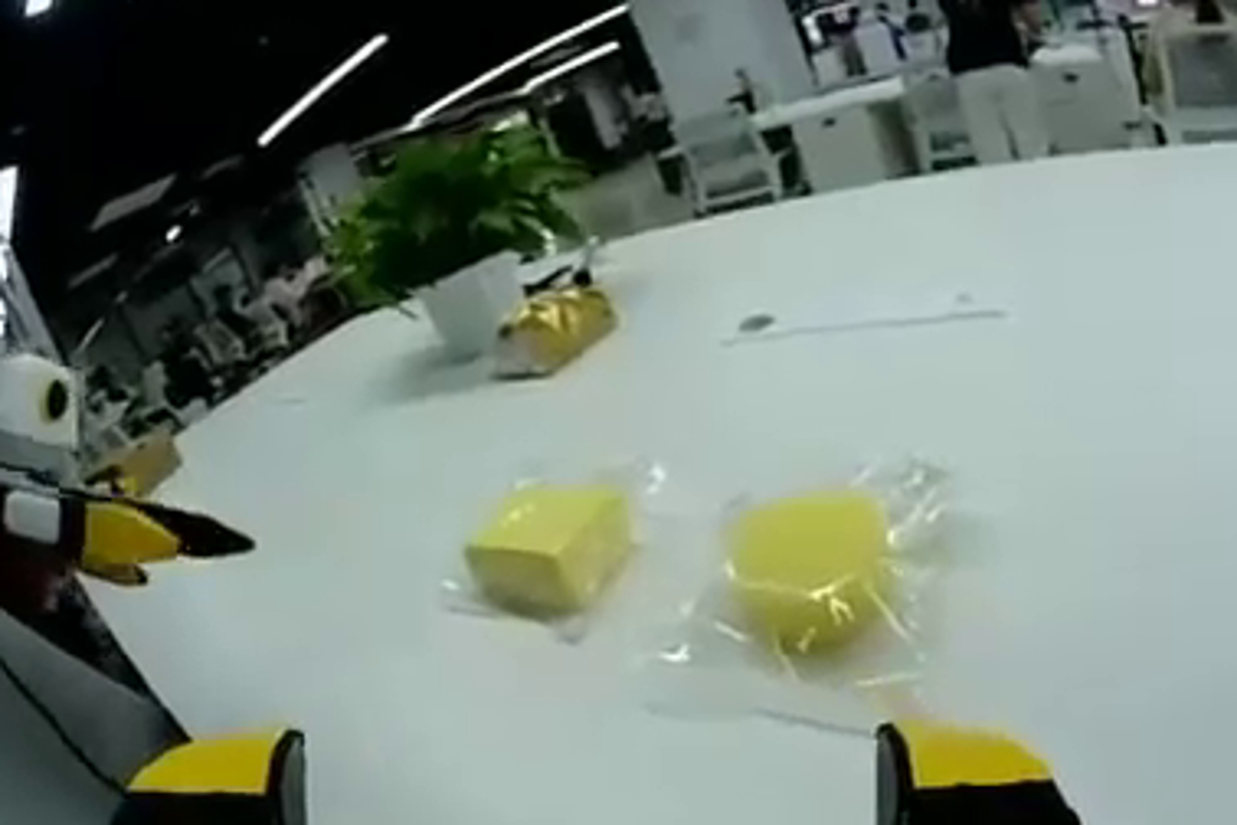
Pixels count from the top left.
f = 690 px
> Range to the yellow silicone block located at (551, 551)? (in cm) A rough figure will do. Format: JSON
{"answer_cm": 38}
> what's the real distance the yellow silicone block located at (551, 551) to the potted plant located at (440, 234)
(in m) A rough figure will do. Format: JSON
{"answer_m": 0.64}
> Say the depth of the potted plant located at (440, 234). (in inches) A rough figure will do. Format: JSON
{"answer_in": 35}
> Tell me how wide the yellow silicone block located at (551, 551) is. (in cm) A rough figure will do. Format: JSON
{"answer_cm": 10}
